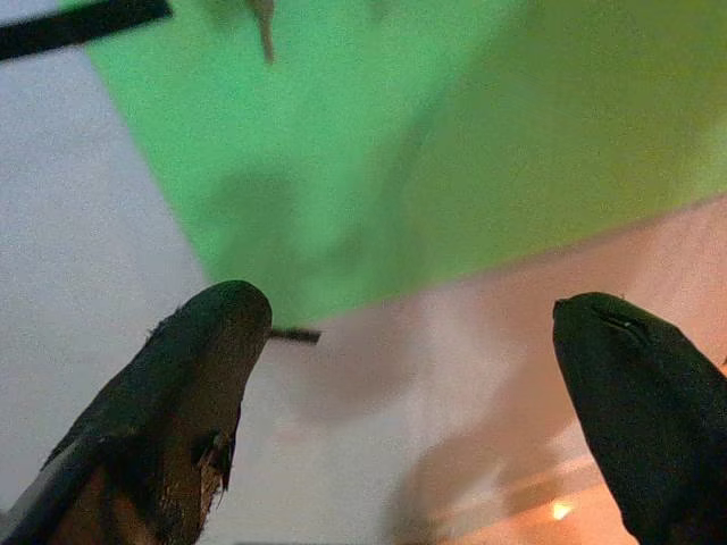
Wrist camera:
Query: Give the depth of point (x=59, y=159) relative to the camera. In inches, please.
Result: Close to 11.1 in.
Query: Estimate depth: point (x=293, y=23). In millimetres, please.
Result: It's 268 mm away.
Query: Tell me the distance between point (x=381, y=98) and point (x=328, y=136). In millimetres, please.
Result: Looks like 43 mm.
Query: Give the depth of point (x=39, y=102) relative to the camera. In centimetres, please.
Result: Point (x=39, y=102) sits about 26.1 cm away.
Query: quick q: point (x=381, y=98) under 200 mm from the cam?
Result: no
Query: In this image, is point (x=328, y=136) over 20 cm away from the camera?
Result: yes
